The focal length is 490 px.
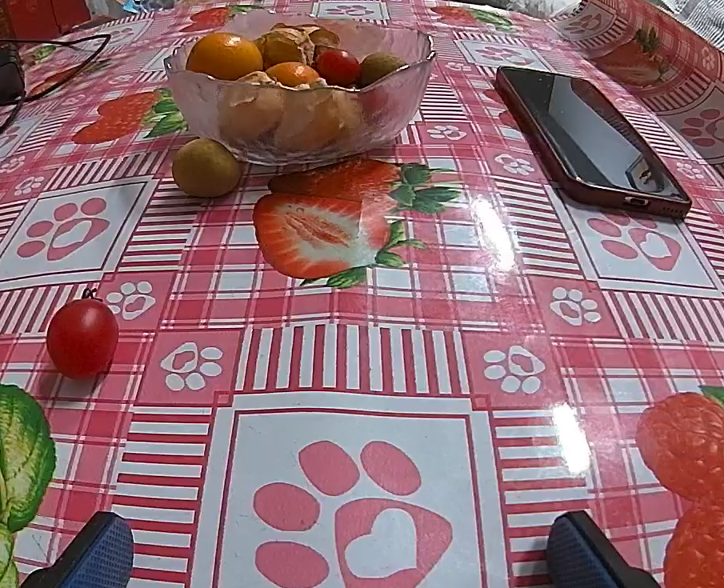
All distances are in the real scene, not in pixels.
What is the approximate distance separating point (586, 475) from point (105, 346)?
0.142m

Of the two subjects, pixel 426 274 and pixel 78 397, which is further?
pixel 426 274

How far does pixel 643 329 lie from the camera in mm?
157

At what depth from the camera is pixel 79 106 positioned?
29.3 cm

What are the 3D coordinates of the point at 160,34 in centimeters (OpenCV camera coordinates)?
(-19.7, -27.5, 42.4)

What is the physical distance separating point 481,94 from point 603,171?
11.1 cm

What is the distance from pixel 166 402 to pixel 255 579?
0.188 feet

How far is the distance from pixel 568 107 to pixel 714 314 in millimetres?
160

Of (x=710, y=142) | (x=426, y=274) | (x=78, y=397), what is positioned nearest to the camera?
(x=78, y=397)

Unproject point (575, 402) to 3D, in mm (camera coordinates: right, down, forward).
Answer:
(64, 30, 134)

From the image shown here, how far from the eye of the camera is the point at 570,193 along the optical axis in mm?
211

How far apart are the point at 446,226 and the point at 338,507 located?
0.118m

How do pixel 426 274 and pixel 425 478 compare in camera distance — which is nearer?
pixel 425 478

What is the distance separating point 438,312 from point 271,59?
6.29 inches

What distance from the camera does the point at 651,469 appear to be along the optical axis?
0.389 feet

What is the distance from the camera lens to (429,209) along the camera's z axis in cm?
19.6

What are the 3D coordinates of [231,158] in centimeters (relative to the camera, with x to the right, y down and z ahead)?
(-5.2, -5.7, 19.3)

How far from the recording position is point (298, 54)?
228 millimetres

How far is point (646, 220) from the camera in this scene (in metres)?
0.207

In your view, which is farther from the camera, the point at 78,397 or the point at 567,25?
the point at 567,25

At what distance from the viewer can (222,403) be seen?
130mm

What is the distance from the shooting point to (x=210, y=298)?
0.521 feet

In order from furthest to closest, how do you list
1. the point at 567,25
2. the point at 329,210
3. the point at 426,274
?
1. the point at 567,25
2. the point at 329,210
3. the point at 426,274
